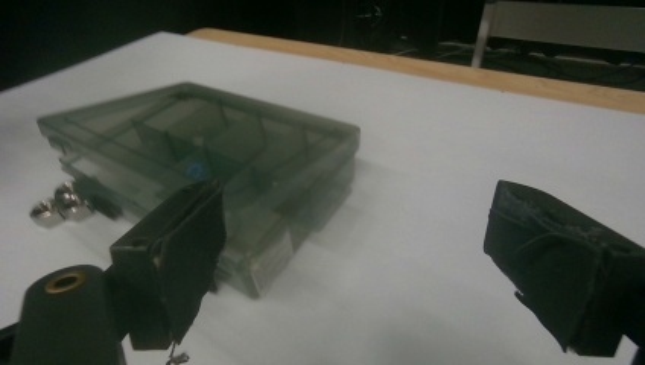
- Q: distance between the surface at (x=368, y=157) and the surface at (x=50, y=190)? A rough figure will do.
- 28 cm
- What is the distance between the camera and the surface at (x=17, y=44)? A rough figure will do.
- 53 cm
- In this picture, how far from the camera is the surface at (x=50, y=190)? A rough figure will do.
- 29 cm
